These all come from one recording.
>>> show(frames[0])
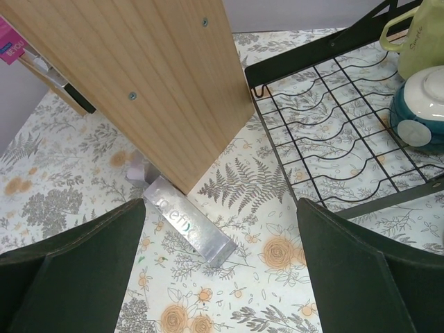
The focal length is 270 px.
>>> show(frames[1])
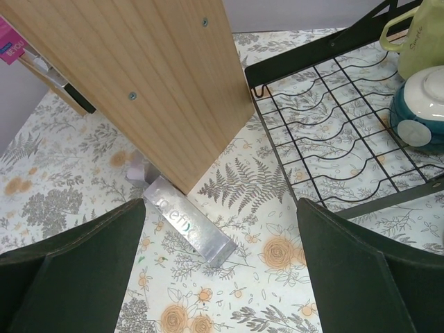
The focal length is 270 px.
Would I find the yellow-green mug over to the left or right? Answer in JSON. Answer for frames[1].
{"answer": "right"}
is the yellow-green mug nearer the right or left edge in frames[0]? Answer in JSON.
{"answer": "right"}
